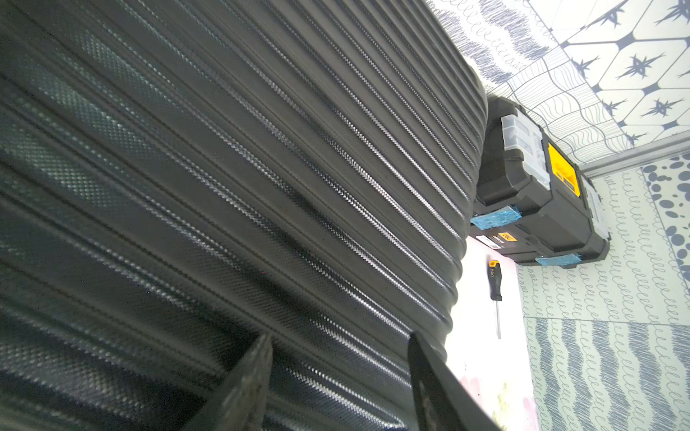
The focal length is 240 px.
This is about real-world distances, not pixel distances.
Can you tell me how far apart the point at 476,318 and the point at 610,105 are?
0.474m

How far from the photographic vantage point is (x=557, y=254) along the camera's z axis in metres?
0.530

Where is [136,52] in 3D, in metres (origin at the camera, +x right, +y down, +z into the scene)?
(-0.073, -0.053, 0.087)

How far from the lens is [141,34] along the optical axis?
90 mm

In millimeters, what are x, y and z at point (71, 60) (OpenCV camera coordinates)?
(-84, -44, 75)

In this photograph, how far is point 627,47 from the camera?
14.99 inches

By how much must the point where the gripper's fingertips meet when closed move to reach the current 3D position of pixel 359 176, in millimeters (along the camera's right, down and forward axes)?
(10, -67, 32)

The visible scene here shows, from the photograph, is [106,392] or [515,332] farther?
[515,332]

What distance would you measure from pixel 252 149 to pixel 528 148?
1.554 feet

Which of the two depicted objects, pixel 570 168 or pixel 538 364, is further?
pixel 538 364

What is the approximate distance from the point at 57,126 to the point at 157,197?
3.1cm

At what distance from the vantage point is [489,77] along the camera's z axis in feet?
1.469

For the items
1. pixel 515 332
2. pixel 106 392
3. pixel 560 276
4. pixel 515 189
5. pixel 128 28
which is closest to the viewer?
pixel 106 392

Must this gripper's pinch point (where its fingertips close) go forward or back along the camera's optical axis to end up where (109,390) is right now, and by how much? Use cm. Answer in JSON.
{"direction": "back", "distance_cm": 3.1}

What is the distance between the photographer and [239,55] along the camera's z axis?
0.357ft

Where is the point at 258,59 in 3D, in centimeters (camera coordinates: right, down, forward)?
(-3.8, -6.5, 11.2)

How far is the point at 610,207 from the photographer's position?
58.3 cm

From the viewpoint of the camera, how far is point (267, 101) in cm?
10.8

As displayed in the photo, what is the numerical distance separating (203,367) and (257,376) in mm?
17

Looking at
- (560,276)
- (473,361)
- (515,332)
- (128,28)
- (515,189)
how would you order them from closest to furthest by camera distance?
1. (128,28)
2. (515,189)
3. (473,361)
4. (515,332)
5. (560,276)

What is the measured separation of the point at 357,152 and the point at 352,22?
0.276 feet

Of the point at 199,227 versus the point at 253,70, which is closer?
the point at 199,227

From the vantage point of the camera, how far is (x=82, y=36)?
78 millimetres

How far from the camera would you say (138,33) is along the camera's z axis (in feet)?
0.293

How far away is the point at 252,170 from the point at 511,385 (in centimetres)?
68.9

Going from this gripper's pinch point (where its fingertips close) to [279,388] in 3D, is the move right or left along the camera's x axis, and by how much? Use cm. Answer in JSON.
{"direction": "left", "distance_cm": 2.2}

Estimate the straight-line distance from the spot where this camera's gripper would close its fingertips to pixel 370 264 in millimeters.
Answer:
38
